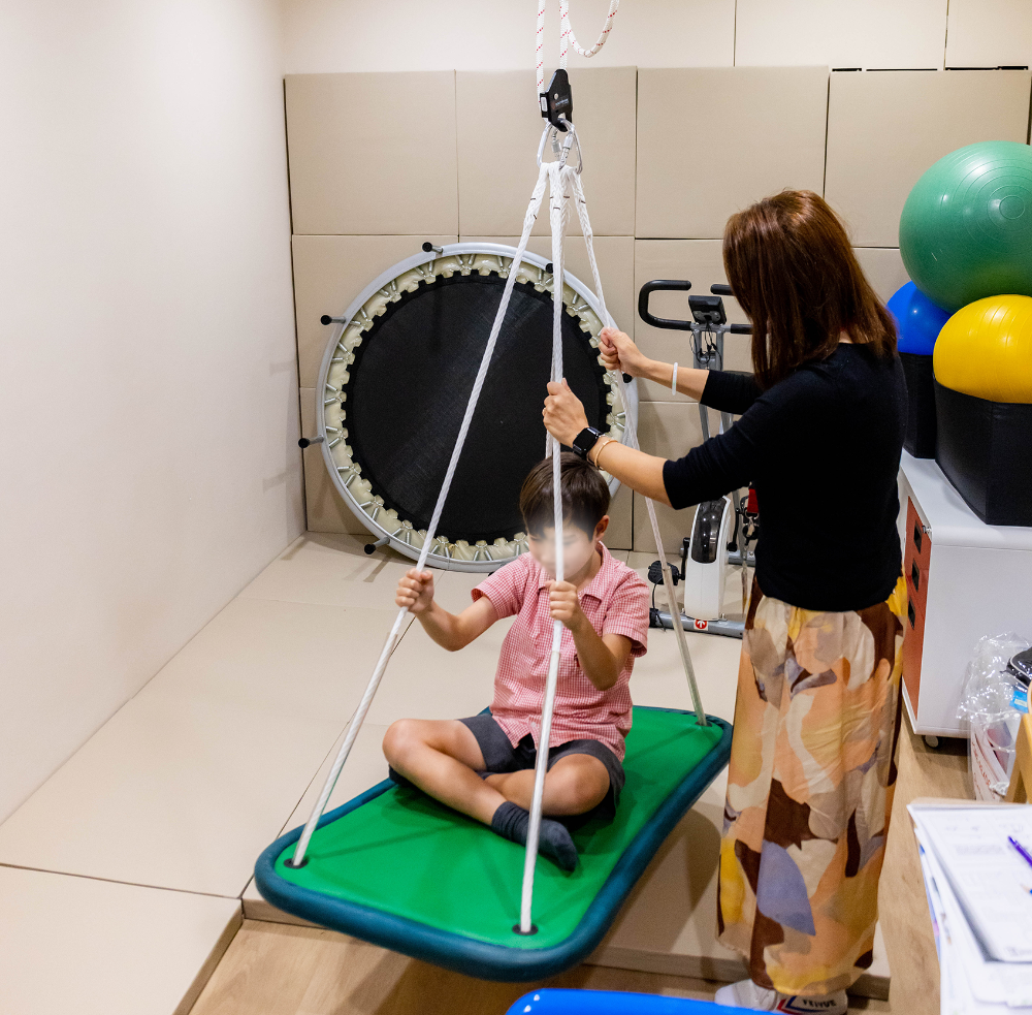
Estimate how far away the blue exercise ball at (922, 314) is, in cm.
299.2
